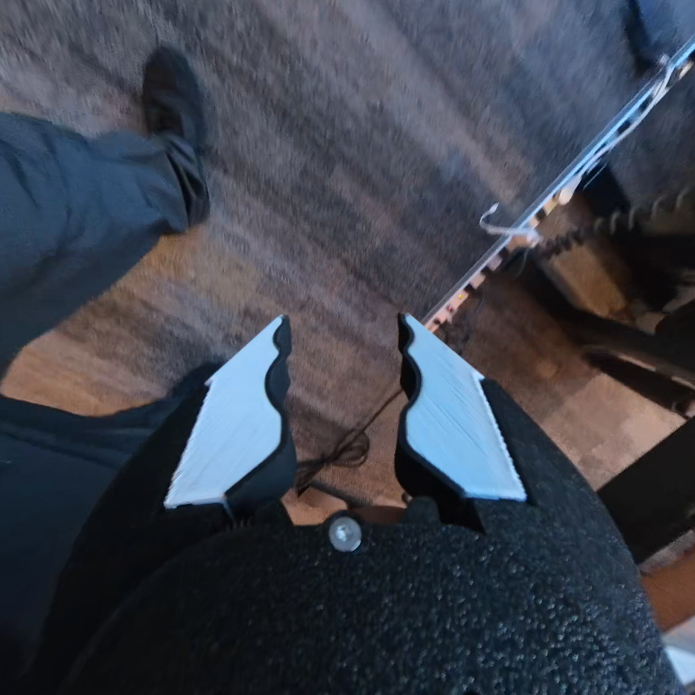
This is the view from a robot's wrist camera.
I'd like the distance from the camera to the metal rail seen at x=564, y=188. 74.1 centimetres
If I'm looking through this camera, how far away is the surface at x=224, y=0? 54.1 centimetres
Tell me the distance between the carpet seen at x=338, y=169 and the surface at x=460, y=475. 76.2 centimetres
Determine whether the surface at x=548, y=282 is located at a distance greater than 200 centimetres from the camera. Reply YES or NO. NO
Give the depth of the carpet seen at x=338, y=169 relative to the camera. 68.2 centimetres
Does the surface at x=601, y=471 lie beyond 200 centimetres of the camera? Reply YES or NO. NO
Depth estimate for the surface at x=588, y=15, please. 63.4 centimetres
